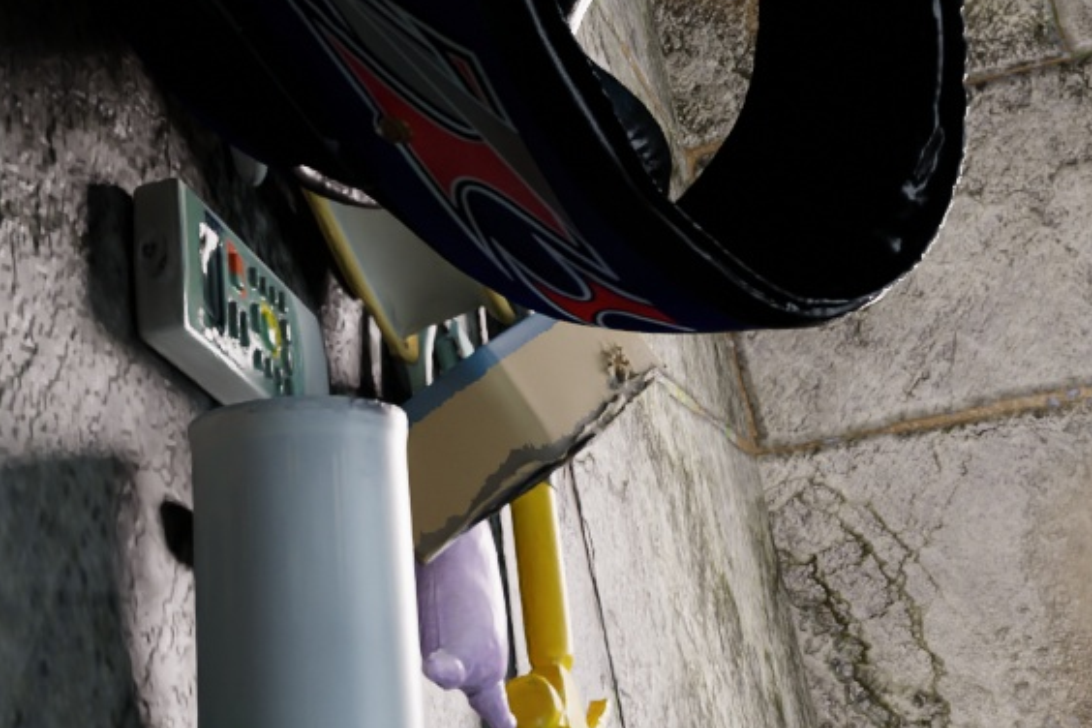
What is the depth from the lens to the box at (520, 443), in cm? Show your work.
Edge pixels: (410, 504), (645, 338)
Real size parallel to the image plane ≈ 12.2 cm
Size in the image = sqrt((645 - 410)^2 + (504 - 338)^2) = 288 px
Focal length ≈ 1780 px
Distance = focal length * real size / size in the image = 1780 * 12.2 / 288 = 75.4 cm
